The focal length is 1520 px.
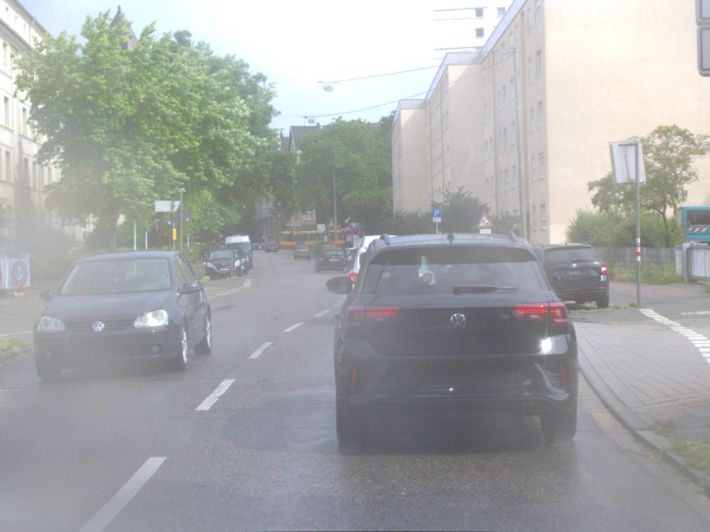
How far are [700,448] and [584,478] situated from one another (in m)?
0.81

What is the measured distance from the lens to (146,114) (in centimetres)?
5992

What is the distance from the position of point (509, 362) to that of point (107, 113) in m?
51.1

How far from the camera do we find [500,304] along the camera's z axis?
10.5m

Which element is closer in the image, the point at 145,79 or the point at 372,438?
the point at 372,438

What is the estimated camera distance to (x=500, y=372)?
1029 cm

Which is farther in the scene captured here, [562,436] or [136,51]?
[136,51]

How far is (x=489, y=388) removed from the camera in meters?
10.3

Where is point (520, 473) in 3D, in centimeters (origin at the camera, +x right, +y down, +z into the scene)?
(112, 139, 1027)

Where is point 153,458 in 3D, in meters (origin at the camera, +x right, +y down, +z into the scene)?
(-1.40, 1.33, 10.61)

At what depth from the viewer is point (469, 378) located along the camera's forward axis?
10.3 meters

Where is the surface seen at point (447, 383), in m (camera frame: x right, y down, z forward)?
(0.62, 0.79, 10.28)

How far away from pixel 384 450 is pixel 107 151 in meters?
52.0

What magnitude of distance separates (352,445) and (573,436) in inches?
60.4

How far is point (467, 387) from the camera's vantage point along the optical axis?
10.3m

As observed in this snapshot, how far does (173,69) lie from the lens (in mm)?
61767

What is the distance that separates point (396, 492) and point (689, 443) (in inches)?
84.4

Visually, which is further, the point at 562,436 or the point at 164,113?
the point at 164,113

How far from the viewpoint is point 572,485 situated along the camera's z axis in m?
10.3

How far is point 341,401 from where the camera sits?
10451 millimetres

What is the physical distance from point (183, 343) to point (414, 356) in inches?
310
